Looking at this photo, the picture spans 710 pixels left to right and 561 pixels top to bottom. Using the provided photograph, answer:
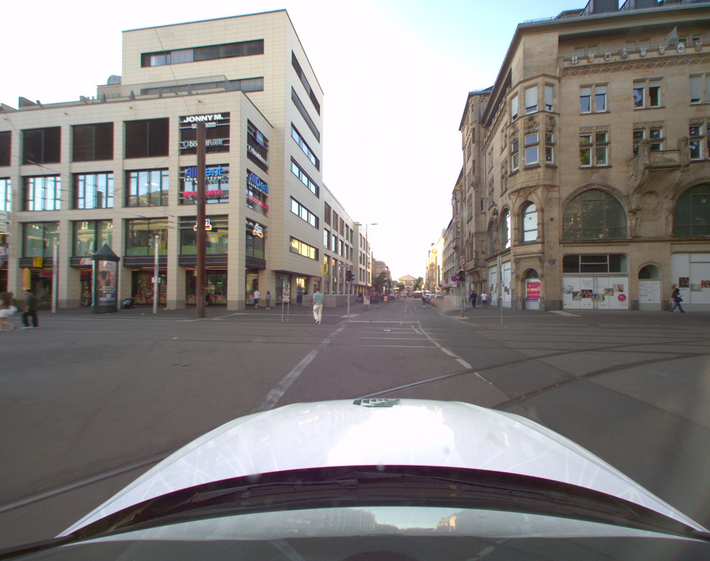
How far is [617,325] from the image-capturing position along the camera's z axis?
14232 mm

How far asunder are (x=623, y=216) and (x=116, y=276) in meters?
38.8

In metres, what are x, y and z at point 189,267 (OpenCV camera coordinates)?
(-15.40, -1.19, 28.31)

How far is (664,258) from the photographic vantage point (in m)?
19.0

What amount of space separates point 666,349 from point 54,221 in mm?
43870

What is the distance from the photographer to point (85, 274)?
111 feet

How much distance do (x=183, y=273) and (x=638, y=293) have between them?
36073mm

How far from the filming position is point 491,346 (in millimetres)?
8758

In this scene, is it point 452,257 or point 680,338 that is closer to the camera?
point 680,338

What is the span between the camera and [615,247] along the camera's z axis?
1973cm

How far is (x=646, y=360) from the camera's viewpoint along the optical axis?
665cm

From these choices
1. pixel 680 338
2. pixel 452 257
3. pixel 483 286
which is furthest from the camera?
pixel 452 257

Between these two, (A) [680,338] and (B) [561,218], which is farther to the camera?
(B) [561,218]

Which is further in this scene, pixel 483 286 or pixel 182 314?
pixel 483 286

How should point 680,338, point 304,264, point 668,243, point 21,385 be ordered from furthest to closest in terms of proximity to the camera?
1. point 304,264
2. point 668,243
3. point 680,338
4. point 21,385

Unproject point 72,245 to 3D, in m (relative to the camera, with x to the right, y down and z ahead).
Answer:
(-26.15, -3.14, 28.86)

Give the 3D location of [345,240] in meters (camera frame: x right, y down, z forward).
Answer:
(-1.81, -8.60, 64.20)

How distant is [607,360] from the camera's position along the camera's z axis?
658 centimetres

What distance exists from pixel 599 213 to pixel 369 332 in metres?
20.2

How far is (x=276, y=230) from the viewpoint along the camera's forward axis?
3068 centimetres

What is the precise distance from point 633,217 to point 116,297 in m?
39.2

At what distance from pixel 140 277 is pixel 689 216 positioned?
51.7 metres

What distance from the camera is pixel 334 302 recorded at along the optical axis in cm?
3000
